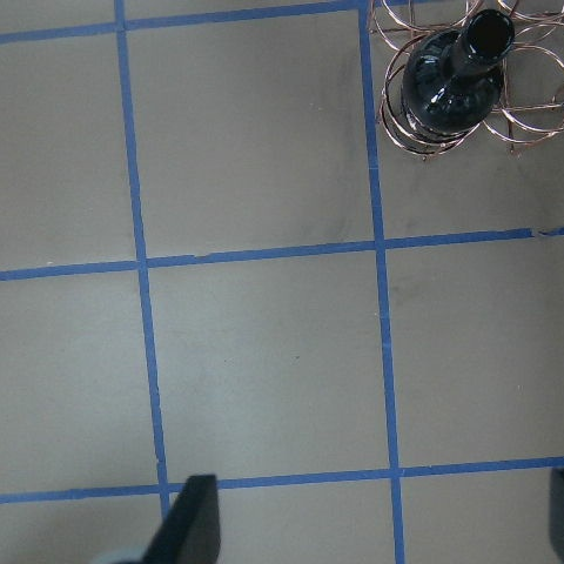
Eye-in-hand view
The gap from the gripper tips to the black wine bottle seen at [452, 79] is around 276 millimeters.
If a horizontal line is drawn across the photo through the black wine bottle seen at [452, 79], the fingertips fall below it.
